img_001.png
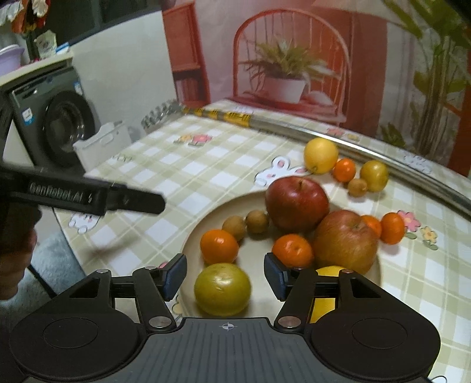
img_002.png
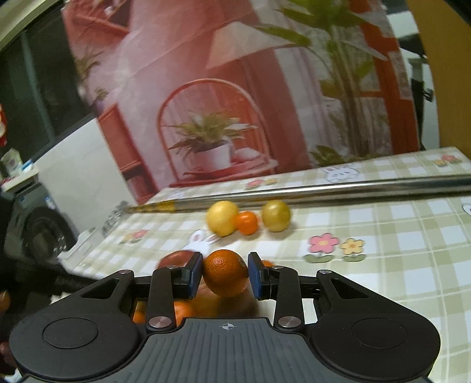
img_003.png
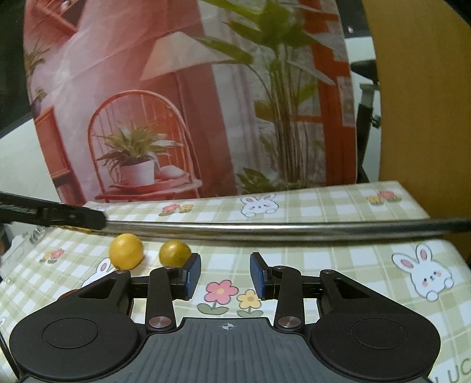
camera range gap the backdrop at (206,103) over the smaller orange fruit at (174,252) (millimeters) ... 300
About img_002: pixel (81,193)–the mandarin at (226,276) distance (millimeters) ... 1601
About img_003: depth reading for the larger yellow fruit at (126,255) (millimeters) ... 307
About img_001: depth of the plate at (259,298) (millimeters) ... 193
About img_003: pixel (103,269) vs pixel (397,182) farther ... pixel (397,182)
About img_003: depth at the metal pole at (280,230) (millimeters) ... 304
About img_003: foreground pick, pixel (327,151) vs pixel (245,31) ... pixel (245,31)
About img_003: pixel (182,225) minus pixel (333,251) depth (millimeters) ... 92
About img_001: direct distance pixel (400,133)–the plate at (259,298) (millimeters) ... 686
